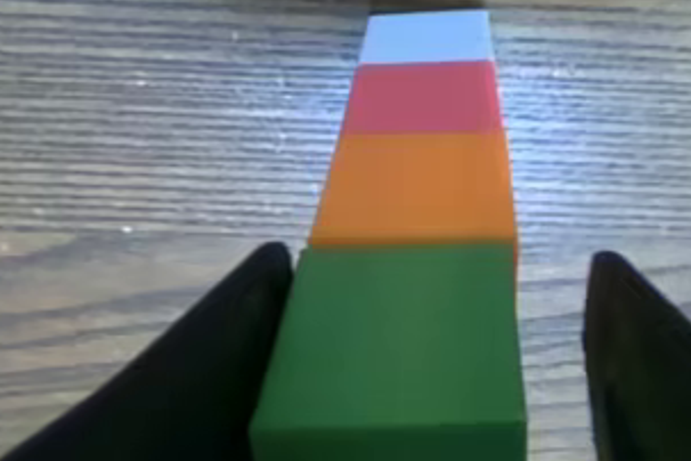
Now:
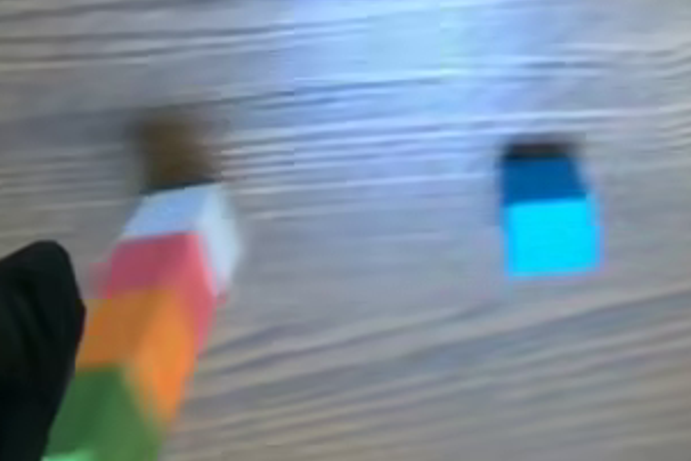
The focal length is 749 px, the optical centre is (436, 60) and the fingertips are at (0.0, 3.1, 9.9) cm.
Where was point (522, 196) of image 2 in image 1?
out of view
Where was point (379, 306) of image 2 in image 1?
[689, 233]
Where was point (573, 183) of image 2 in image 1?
out of view
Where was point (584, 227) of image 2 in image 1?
out of view
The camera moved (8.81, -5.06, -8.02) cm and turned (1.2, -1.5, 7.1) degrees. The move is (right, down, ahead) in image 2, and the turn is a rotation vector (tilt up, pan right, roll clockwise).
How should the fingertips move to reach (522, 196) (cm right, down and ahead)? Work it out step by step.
Match in image 1: out of view, so can't triangulate
Depth ≈ 22.4 cm
Right of the camera = (x - centre x) * depth / focal length = (522 - 436) * 22.4 / 749 = 2.6 cm
Down from the camera = (y - centre y) * depth / focal length = (196 - 60) * 22.4 / 749 = 4.1 cm
Offset = (right, down, depth) - fingertips = (2.6, 4.1, 22.4) - (0.0, 3.1, 9.9) = (2.6, 1.0, 12.5) cm
Would closing now pinch that exact spot? no
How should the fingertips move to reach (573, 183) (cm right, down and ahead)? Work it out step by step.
Match in image 1: out of view, so can't triangulate
Depth ≈ 22.8 cm
Right of the camera = (x - centre x) * depth / focal length = (573 - 436) * 22.8 / 749 = 4.2 cm
Down from the camera = (y - centre y) * depth / focal length = (183 - 60) * 22.8 / 749 = 3.7 cm
Offset = (right, down, depth) - fingertips = (4.2, 3.7, 22.8) - (0.0, 3.1, 9.9) = (4.2, 0.6, 12.9) cm
Would closing now pinch that exact spot? no
